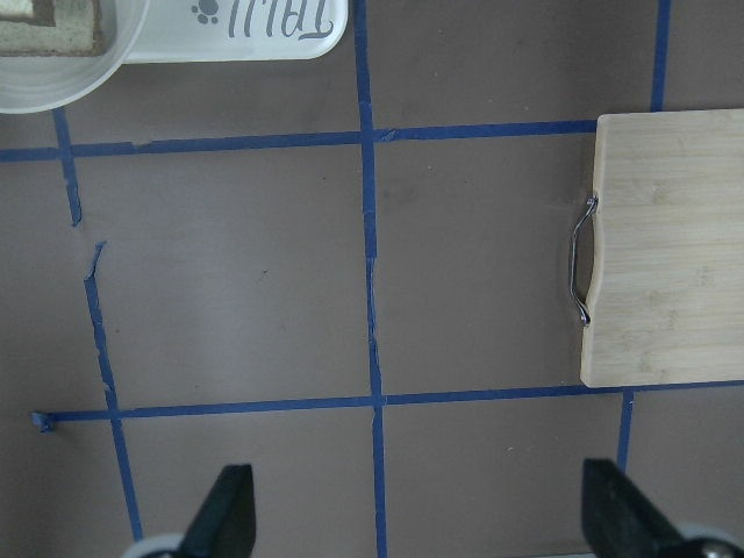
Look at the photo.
end effector tip to the bread at (x=76, y=35) distance: 358 mm.
